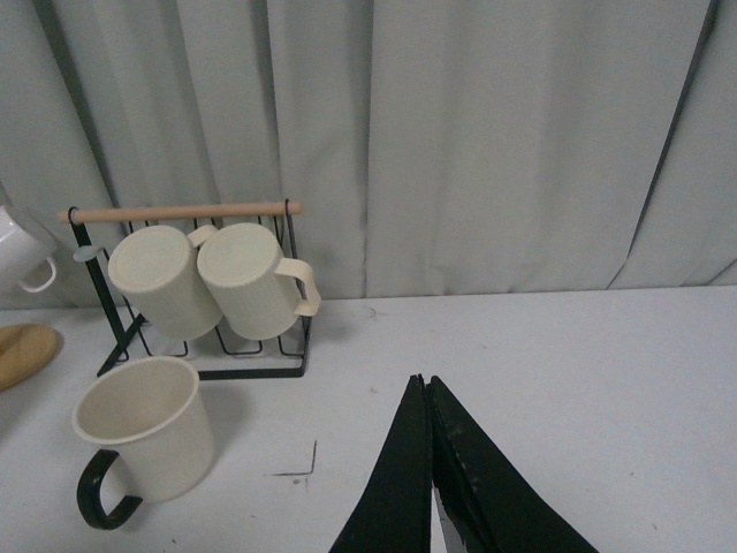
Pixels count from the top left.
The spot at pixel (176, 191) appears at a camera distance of 51 centimetres.
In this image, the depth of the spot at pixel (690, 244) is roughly 57 centimetres.
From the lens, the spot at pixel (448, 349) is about 54 centimetres away.
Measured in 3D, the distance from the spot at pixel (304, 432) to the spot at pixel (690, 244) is 52 centimetres.
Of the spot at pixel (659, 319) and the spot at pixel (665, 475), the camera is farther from the spot at pixel (659, 319).
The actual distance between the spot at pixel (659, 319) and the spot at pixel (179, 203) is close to 60 centimetres.
